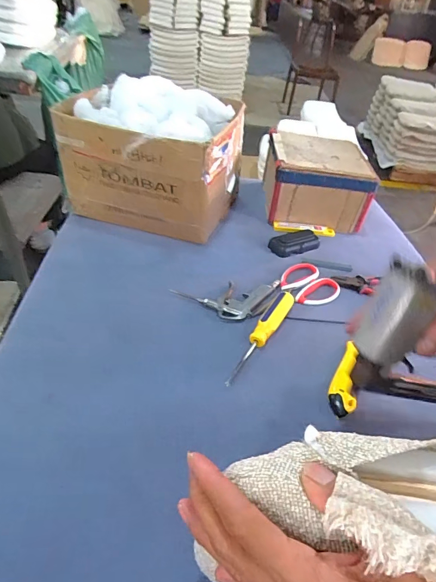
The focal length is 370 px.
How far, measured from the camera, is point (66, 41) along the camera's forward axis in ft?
7.03

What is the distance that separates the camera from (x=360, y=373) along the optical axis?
0.36m

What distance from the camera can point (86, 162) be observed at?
2.316 ft

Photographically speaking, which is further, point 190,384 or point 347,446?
point 190,384

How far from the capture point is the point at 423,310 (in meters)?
0.32

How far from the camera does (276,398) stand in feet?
1.62

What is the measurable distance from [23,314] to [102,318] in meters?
0.12

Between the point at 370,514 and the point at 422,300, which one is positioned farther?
the point at 422,300

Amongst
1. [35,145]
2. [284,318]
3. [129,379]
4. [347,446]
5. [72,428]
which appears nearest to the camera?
[347,446]

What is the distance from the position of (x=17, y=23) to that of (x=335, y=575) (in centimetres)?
244.5

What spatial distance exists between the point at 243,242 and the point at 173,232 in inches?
5.58

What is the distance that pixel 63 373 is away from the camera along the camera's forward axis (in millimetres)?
497

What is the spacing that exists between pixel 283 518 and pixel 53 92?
6.669 feet

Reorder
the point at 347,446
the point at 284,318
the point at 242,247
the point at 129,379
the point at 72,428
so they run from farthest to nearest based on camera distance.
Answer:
1. the point at 242,247
2. the point at 284,318
3. the point at 129,379
4. the point at 72,428
5. the point at 347,446

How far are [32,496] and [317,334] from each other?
1.424ft

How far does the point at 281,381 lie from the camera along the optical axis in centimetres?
51.5

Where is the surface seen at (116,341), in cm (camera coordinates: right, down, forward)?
(-14.6, 7.4, 54.4)

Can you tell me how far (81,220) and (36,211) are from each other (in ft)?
2.74

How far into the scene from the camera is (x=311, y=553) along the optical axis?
0.574ft

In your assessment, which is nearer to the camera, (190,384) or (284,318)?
(190,384)

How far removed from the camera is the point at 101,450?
0.43m

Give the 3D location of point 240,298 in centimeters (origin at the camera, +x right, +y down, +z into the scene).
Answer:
(3.8, 1.4, 62.9)

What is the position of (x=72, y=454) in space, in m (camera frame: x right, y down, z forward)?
(-0.164, 0.185, 0.419)
